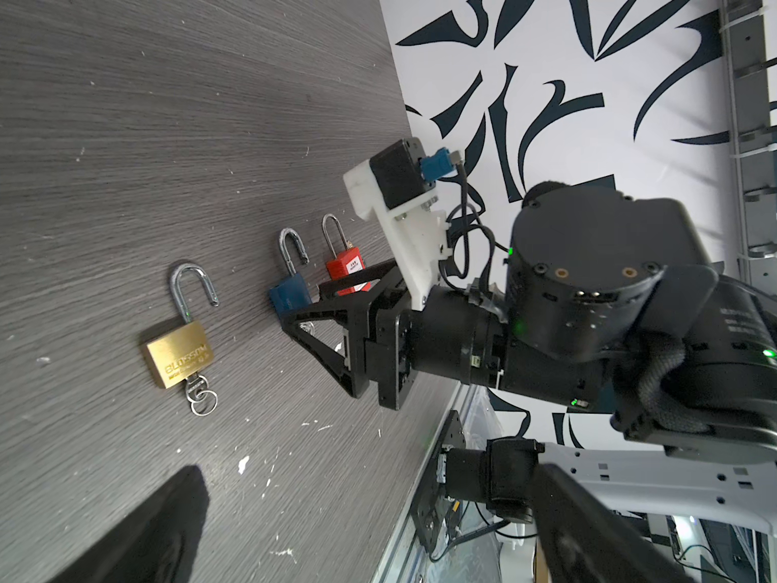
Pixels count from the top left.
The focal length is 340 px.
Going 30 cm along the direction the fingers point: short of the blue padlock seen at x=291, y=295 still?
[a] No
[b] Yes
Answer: a
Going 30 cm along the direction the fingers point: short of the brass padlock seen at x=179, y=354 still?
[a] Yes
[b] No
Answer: b
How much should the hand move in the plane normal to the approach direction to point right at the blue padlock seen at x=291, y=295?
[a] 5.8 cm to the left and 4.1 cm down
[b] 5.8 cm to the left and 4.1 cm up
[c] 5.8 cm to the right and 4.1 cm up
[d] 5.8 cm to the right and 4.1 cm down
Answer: a
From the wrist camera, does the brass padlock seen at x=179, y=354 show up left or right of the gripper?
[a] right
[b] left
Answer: b
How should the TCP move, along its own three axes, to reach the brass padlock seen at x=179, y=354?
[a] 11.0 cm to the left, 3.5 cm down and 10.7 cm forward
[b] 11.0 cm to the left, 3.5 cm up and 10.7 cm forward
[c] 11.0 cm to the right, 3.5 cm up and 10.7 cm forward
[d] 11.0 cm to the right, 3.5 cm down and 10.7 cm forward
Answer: a
